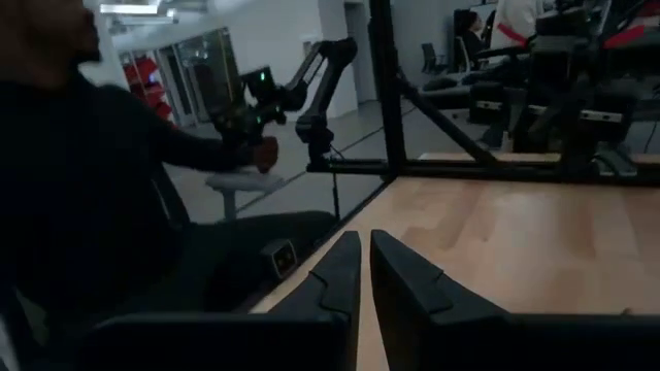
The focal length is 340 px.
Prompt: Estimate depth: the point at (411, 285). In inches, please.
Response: I'd say 2.6 in.

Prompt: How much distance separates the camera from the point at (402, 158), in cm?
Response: Roughly 80.4 cm.

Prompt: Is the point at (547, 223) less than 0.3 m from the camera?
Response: no

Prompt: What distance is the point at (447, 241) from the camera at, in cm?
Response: About 52.4 cm from the camera.

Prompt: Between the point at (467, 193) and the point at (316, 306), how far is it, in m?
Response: Somewhere around 0.668 m.

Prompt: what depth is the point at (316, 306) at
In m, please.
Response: Depth: 0.060 m.

